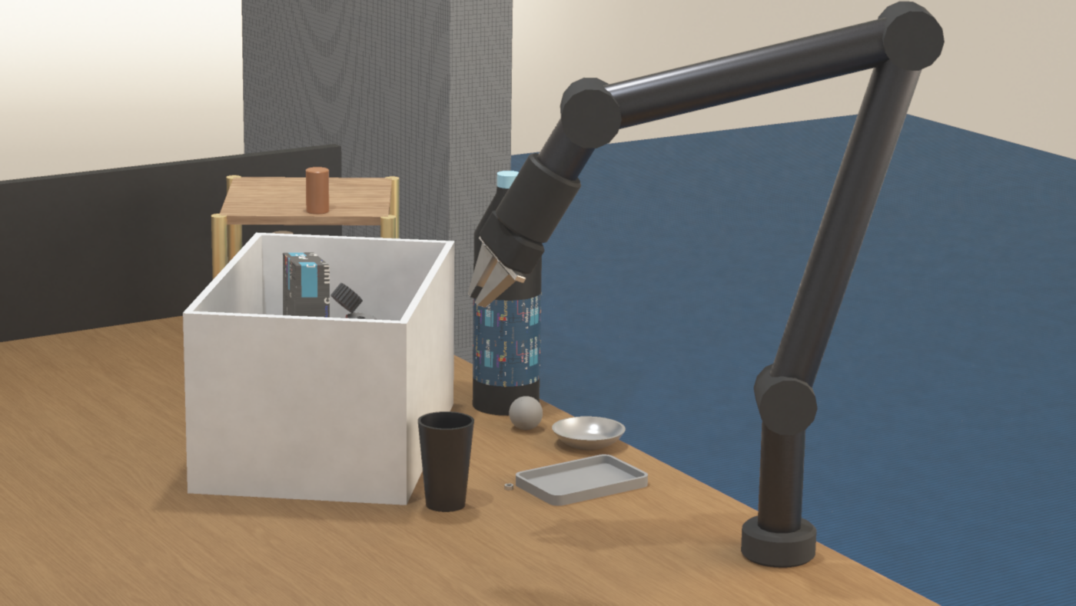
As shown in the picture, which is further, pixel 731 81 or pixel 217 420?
pixel 217 420

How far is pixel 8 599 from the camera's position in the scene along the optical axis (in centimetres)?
253.6

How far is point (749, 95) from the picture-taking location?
252.7 centimetres

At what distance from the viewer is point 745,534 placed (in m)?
2.67

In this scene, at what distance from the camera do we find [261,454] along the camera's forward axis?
282.4 cm

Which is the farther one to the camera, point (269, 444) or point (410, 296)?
point (410, 296)

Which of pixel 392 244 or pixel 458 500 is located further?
pixel 392 244

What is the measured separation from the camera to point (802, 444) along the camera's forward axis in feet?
8.66

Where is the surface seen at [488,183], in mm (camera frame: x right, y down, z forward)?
(-89, -215, 4370)

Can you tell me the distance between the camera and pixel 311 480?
2.83m

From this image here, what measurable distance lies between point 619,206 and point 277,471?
489.8 centimetres

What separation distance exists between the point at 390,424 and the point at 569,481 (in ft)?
0.80

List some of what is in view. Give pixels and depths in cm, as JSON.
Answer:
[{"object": "ball", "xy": [526, 413], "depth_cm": 306.3}, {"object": "cup", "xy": [446, 458], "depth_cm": 277.7}]

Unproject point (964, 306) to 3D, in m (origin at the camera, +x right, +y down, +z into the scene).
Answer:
(1.164, 0.009, 6.614)

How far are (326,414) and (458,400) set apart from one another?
421 millimetres

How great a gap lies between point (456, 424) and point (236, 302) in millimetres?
369

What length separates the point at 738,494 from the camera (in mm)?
5170

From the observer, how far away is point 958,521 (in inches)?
198.43
